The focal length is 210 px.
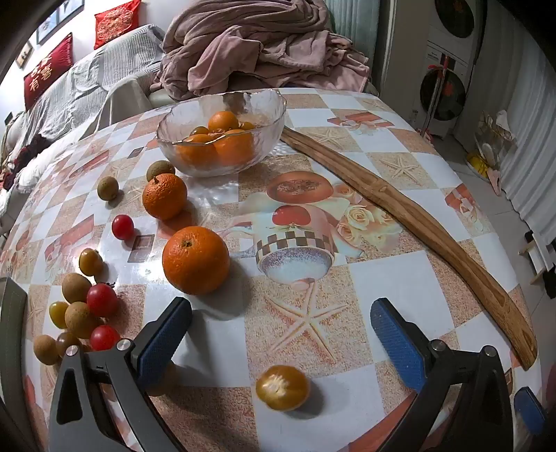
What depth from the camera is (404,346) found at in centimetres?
6.8

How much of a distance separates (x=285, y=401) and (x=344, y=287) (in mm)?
73

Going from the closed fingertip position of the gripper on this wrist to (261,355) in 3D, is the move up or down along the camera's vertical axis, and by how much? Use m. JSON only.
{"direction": "down", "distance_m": 0.026}

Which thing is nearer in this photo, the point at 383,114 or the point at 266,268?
the point at 266,268

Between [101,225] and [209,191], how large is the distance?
0.380 ft

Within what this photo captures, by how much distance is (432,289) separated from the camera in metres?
0.116

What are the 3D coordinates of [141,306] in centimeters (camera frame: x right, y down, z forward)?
(-8.8, 4.4, 11.1)

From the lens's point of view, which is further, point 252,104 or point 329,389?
point 252,104

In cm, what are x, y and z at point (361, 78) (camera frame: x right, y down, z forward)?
(29.6, -57.9, 58.1)

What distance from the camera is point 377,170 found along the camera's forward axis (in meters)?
0.189

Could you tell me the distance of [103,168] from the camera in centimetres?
21.3

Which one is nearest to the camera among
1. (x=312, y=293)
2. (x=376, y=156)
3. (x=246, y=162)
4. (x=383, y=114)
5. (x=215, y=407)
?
(x=215, y=407)

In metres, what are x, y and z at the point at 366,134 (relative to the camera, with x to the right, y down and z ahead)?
(0.109, -0.130, 0.233)

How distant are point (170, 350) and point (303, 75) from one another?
31.45 inches

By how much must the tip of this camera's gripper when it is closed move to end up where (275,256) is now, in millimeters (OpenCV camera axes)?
(-3, -23, 3)

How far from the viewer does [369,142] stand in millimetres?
221

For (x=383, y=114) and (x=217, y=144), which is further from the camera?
(x=383, y=114)

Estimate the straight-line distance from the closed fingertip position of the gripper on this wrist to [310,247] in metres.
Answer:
0.035

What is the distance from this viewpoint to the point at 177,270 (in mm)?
98

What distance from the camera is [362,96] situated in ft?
1.054

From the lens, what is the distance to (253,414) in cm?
7.9

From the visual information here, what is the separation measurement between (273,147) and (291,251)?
96 mm

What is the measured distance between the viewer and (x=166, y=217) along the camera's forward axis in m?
0.143

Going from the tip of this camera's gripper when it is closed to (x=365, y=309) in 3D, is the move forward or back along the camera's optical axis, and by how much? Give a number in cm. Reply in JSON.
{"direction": "back", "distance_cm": 1.9}

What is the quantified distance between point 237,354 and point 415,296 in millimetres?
113

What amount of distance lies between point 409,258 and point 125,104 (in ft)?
3.296

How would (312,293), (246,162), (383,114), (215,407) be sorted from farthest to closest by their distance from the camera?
1. (383,114)
2. (246,162)
3. (312,293)
4. (215,407)
